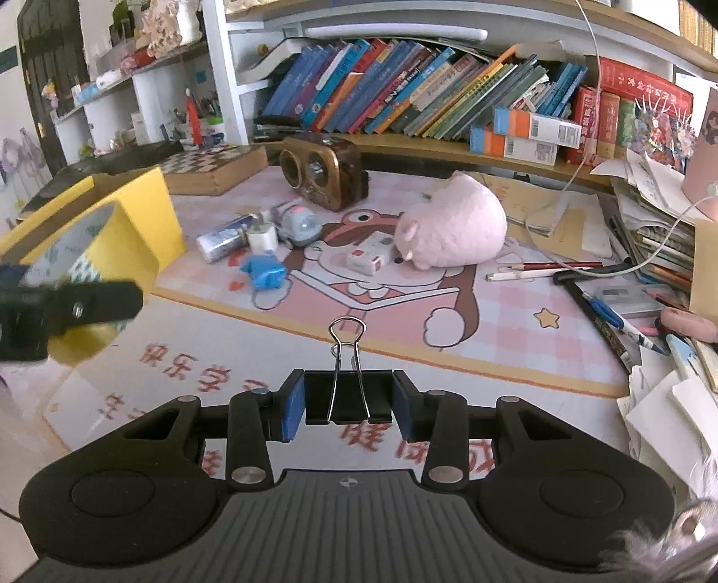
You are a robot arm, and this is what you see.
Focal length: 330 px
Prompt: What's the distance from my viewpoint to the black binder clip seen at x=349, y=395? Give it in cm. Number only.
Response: 12.2

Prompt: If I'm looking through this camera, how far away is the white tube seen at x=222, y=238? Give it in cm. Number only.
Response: 34.9

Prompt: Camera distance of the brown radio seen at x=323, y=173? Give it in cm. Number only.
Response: 39.1

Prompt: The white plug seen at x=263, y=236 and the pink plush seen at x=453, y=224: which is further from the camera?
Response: white plug

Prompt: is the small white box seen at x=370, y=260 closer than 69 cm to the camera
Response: Yes

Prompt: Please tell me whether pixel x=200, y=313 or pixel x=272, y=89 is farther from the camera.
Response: pixel x=272, y=89

